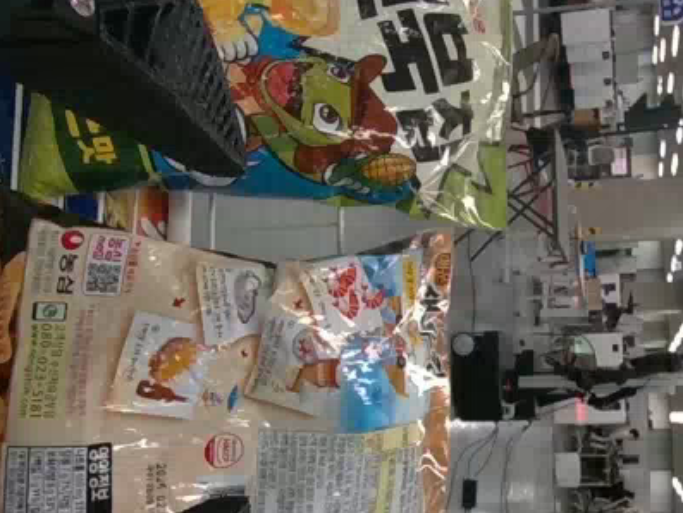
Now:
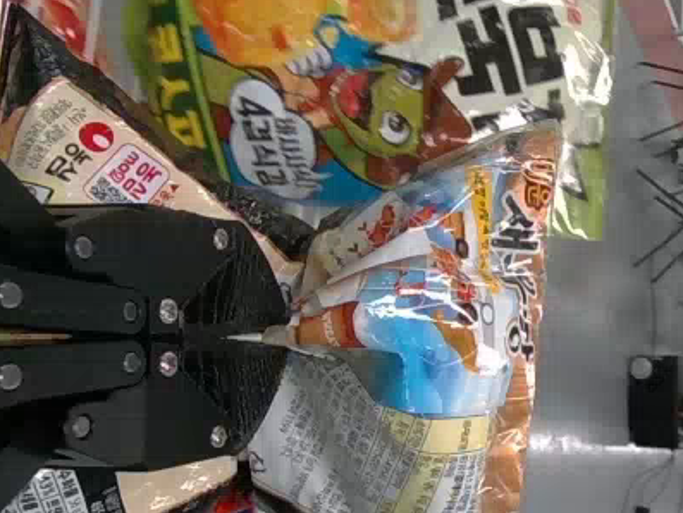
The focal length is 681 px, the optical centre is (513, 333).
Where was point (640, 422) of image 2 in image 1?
[465, 397]
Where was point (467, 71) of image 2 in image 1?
[390, 69]
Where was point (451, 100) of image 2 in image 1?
[377, 95]
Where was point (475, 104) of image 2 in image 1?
[399, 100]
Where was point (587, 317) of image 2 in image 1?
hidden
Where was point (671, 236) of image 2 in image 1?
hidden
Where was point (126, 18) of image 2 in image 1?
out of view
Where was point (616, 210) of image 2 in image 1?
hidden
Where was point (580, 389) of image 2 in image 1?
hidden
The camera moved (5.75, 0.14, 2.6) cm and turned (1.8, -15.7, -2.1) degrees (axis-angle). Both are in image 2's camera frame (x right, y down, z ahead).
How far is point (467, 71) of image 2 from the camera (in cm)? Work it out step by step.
Same point in image 1: (390, 69)
Lens distortion: small
Without the rotation = (390, 69) rotated by (-1.8, 15.7, 2.1) degrees = (588, 95)
Disparity in x = 588 - 467 = 121 px
Pixels from centre = 588 - 513 = 75 px
Depth = (focal length × move right - pixels from centre × move ahead) / disparity = (681 × 5.75 - 75 × 2.6) / 121 = (3915.75 - 195) / 121 = 3720.75 / 121 = 30.8 cm
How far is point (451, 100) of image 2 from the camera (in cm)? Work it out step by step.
Same point in image 1: (377, 95)
Lens distortion: small
Without the rotation = (377, 95) rotated by (-1.8, 15.7, 2.1) degrees = (574, 121)
Disparity in x = 574 - 451 = 123 px
Pixels from centre = 574 - 513 = 61 px
Depth = (focal length × move right - pixels from centre × move ahead) / disparity = (681 × 5.75 - 61 × 2.6) / 123 = (3915.75 - 158.6) / 123 = 3757.15 / 123 = 30.5 cm
